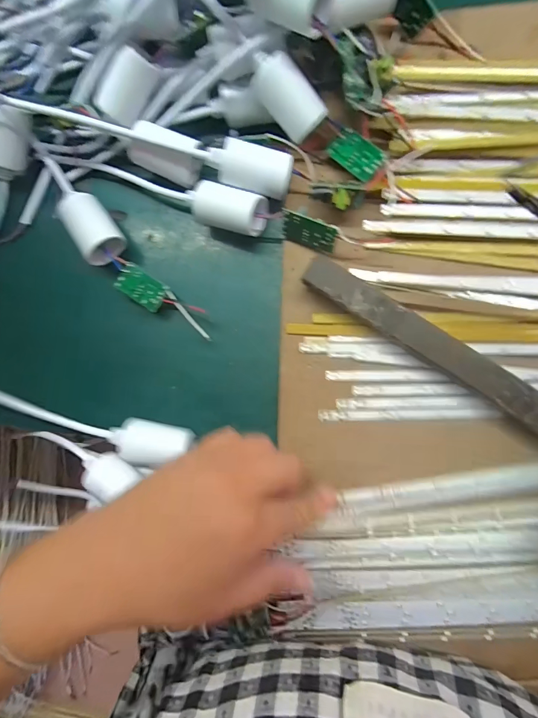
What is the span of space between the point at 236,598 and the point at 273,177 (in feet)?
0.799

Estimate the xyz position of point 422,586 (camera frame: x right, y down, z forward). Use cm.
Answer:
(9.6, 14.3, 22.9)

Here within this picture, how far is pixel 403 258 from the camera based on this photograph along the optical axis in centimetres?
24.5

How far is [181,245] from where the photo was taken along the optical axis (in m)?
0.263

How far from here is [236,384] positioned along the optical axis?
255 mm

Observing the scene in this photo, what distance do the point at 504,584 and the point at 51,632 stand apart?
9.78 inches

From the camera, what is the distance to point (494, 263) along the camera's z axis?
23.4 cm

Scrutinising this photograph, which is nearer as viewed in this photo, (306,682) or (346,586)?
(306,682)

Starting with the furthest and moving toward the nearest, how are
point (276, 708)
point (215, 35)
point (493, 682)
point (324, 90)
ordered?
point (324, 90) > point (215, 35) > point (493, 682) > point (276, 708)

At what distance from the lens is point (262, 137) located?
9.52 inches

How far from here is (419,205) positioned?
0.237 m

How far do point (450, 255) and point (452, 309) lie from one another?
38 millimetres

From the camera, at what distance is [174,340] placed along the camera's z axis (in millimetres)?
265

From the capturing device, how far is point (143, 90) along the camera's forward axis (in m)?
0.241

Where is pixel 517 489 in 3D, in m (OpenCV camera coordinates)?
(0.150, 0.078, 0.220)

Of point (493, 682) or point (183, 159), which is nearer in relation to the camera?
point (493, 682)

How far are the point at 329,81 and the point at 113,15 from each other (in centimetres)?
14.0

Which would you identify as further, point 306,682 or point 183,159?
point 183,159

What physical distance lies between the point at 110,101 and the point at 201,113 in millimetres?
60

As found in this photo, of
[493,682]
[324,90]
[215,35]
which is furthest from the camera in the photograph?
[324,90]

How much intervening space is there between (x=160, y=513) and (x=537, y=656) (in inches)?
9.38

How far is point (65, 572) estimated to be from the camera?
0.170 meters

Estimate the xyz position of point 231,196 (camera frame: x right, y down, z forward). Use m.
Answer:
(-0.024, -0.104, 0.235)
